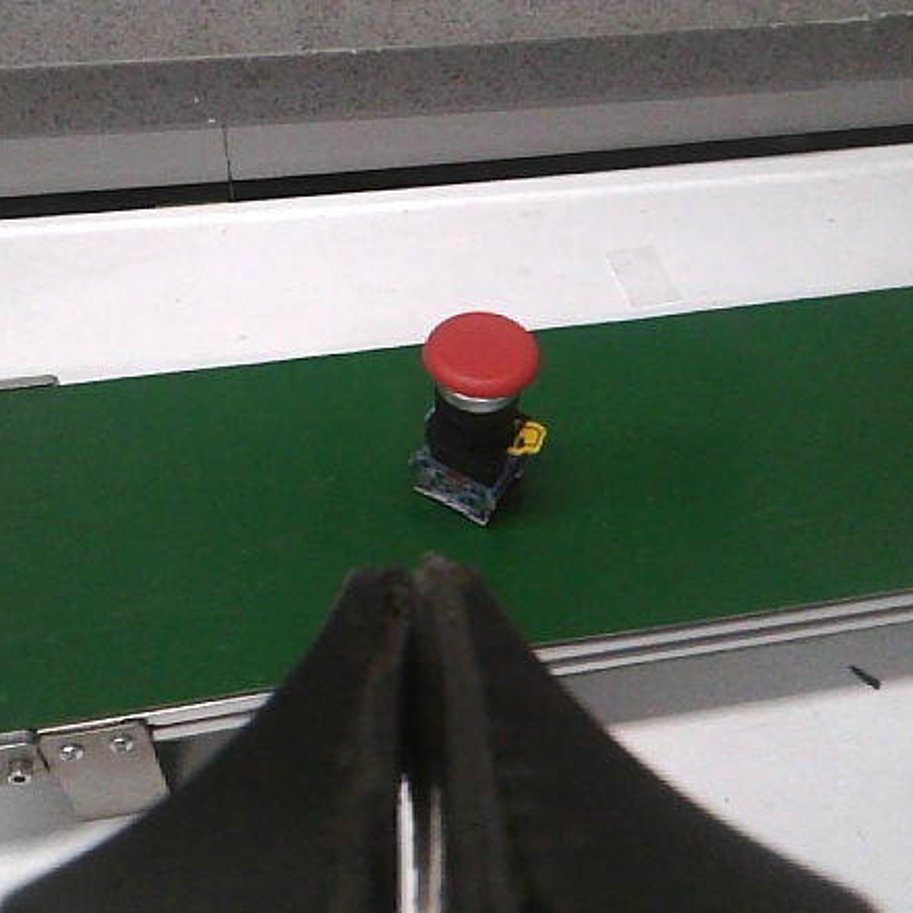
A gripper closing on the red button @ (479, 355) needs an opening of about 38 millimeters.
